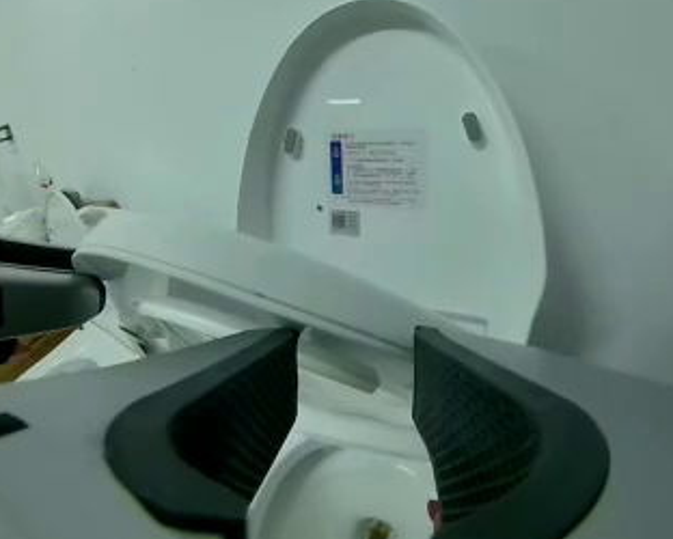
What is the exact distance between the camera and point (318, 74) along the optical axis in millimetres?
410

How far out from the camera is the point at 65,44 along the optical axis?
2.434 ft

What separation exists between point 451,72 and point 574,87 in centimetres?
18.3

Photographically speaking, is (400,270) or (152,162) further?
(152,162)

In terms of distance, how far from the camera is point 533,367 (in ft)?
0.26

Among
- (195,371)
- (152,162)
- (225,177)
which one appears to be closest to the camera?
(195,371)

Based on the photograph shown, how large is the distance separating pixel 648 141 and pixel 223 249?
1.806 ft

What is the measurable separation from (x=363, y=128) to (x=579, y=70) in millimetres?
319

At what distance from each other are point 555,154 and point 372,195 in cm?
28.3

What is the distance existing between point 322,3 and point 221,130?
0.35 m

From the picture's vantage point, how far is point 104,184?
100.1cm

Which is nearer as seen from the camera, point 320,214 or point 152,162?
point 320,214

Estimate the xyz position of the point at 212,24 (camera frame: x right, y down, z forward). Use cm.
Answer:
(-25.8, -46.3, 49.5)

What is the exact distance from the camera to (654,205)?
372 mm

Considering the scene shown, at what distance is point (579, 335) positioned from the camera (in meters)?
0.57

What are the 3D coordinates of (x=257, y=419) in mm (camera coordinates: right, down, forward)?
(-24, 47, 101)

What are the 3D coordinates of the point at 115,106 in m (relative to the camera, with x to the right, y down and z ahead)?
(-0.659, -0.429, 0.764)

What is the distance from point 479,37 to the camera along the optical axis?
1.117 feet

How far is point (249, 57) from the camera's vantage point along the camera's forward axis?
0.51 metres

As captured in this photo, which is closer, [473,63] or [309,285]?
[309,285]

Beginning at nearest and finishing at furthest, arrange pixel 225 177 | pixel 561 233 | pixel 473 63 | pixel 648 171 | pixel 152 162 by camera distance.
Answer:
pixel 473 63 < pixel 648 171 < pixel 561 233 < pixel 225 177 < pixel 152 162

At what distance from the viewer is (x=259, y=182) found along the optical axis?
0.48 metres
